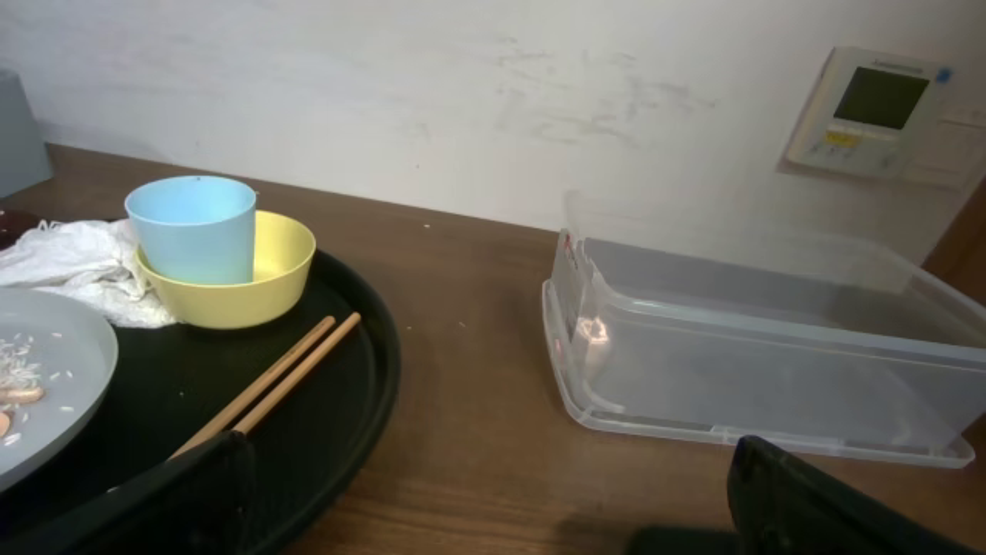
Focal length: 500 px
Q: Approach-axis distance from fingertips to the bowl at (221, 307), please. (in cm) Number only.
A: 22.5
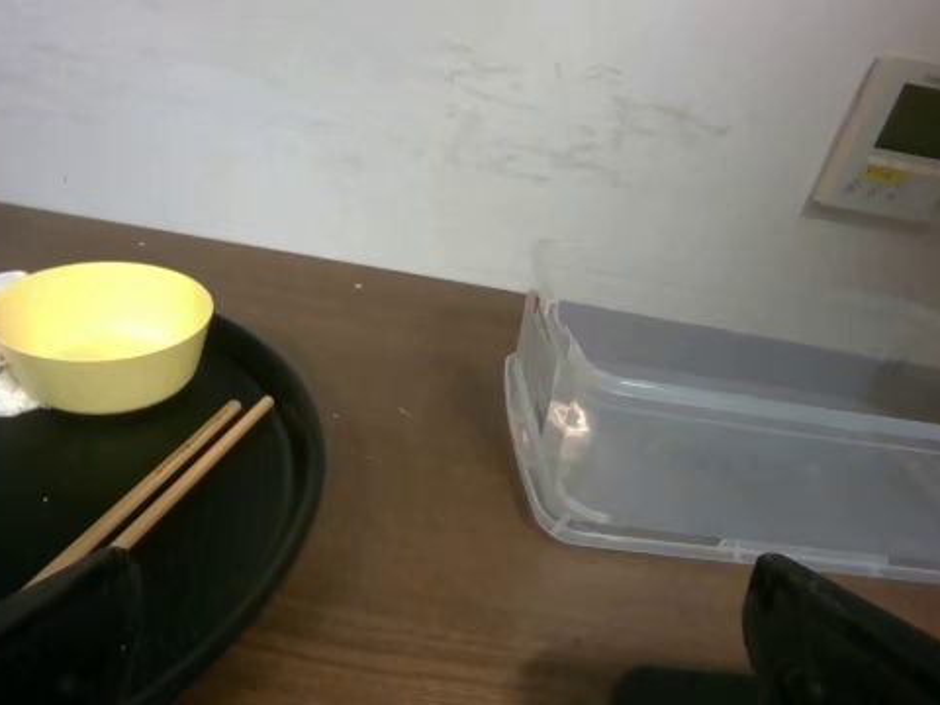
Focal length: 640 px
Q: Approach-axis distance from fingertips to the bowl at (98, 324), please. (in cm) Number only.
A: 30.7
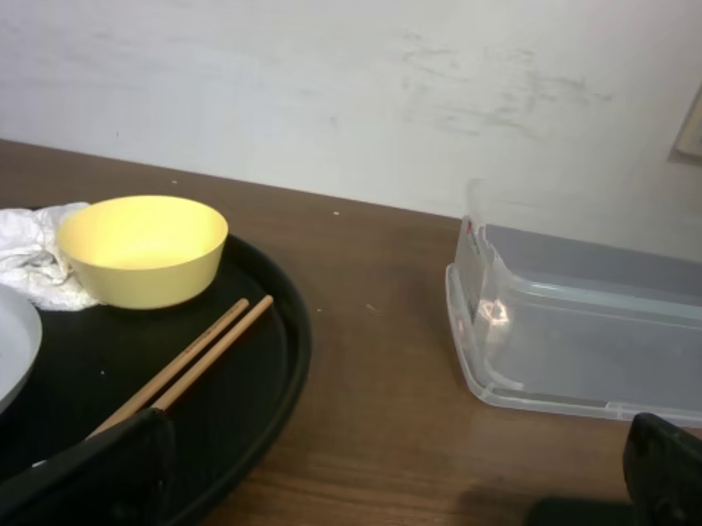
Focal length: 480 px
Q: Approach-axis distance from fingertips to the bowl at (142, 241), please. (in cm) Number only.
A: 30.7
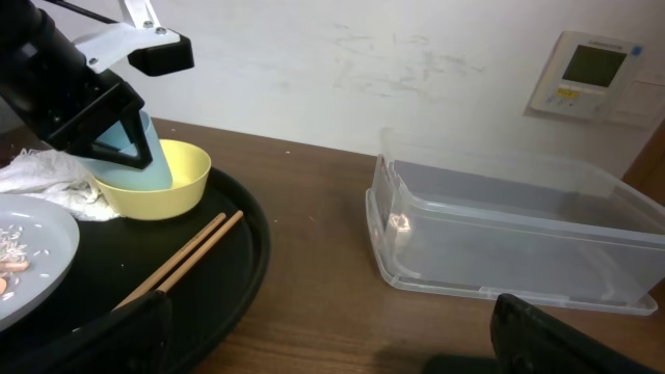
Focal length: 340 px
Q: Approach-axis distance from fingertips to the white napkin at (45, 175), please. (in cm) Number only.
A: 24.0
